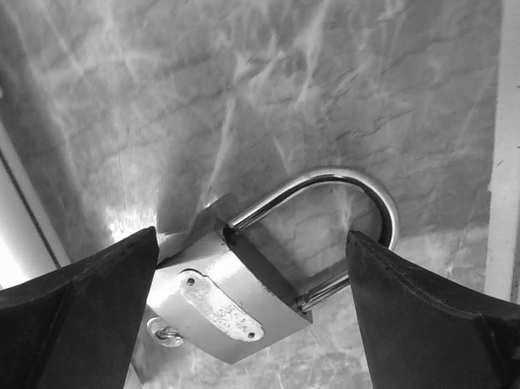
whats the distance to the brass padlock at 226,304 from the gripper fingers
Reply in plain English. 30 mm from the fingertips.
